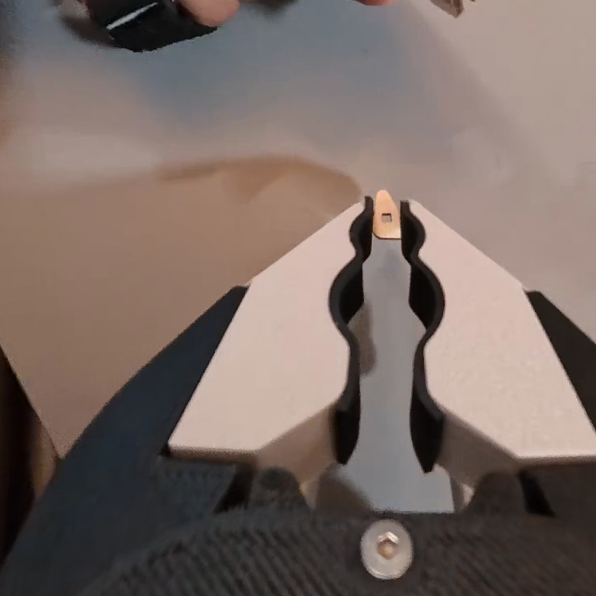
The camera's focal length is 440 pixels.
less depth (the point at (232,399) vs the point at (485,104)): point at (232,399)
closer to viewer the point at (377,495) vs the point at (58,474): point at (58,474)
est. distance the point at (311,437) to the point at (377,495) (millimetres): 95
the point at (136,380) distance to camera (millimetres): 84
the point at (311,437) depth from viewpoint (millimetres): 72
